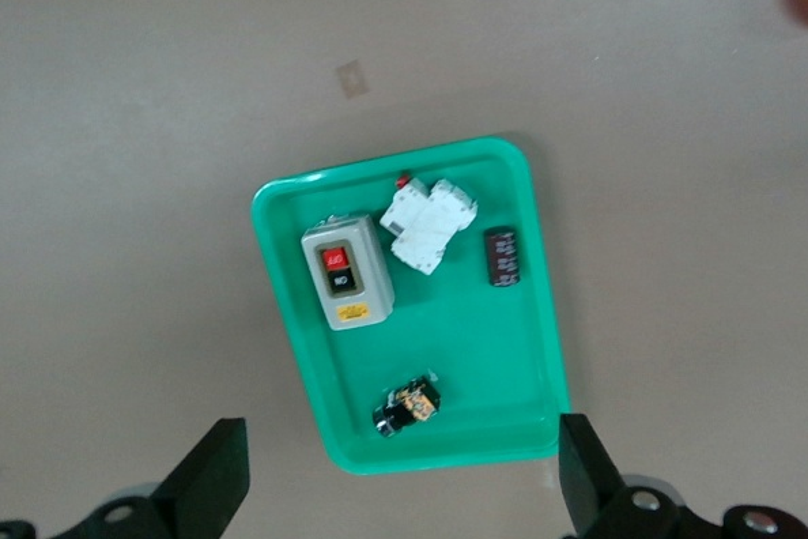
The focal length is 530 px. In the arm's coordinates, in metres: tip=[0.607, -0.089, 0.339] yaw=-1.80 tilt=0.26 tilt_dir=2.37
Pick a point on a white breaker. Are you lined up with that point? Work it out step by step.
White breaker: at (429, 225)
Where the gripper would land: (477, 180)
Offset right in the image ≈ -0.041 m
Offset up in the image ≈ -0.033 m
Image right, in the arm's axes = (cos(yaw), sin(yaw)) = (cos(-1.80), sin(-1.80)) = (-0.227, -0.974)
Image up, in the arm's axes = (-sin(yaw), cos(yaw)) = (0.974, -0.227)
Move = offset right × image right + offset up × image up = -0.041 × (-0.227, -0.974) + (-0.033) × (0.974, -0.227) = (-0.023, 0.047) m
Goal = tip + move = (0.607, -0.089) + (-0.023, 0.047) = (0.584, -0.042) m
Length of the move = √((-0.023)² + 0.047²) = 0.052 m
Lined up (within 0.02 m)? 0.052 ≥ 0.02, so no
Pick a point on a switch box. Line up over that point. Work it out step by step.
Switch box: at (344, 275)
Where the gripper would land: (477, 180)
Offset right in the image ≈ -0.117 m
Offset up in the image ≈ -0.077 m
Image right, in the arm's axes = (cos(yaw), sin(yaw)) = (cos(-1.80), sin(-1.80)) = (-0.227, -0.974)
Image up, in the arm's axes = (-sin(yaw), cos(yaw)) = (0.974, -0.227)
Move = offset right × image right + offset up × image up = -0.117 × (-0.227, -0.974) + (-0.077) × (0.974, -0.227) = (-0.048, 0.131) m
Goal = tip + move = (0.607, -0.089) + (-0.048, 0.131) = (0.559, 0.042) m
Length of the move = √((-0.048)² + 0.131²) = 0.140 m
Lined up already (within 0.02 m)? 0.140 ≥ 0.02, so no
